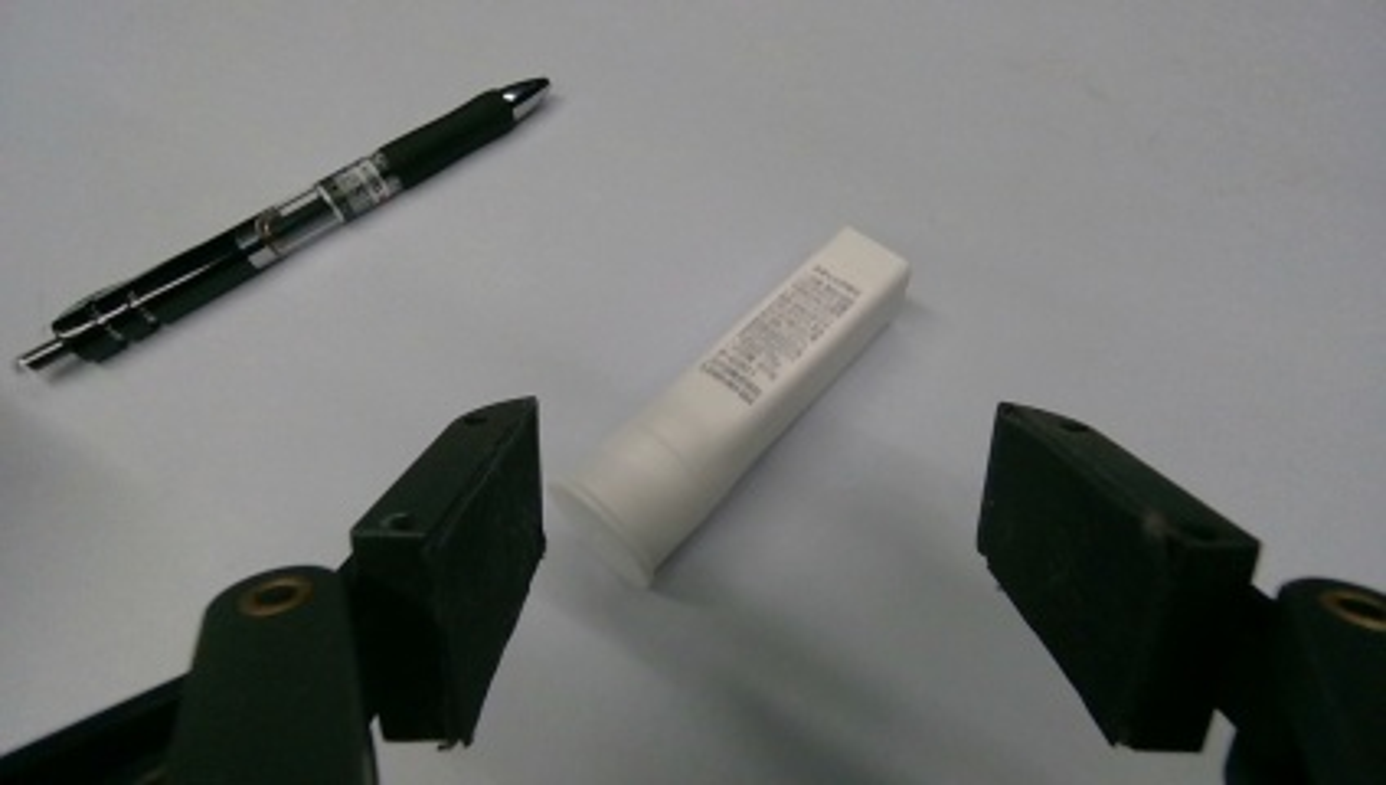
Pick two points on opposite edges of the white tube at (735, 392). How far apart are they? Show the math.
True size: about 2.1 cm
Edges: (700, 357), (776, 433)
Size in pixels = sqrt((776 - 700)^2 + (433 - 357)^2) = 107 px
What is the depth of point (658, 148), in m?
0.21
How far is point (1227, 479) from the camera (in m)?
0.15
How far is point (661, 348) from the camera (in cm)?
17.0
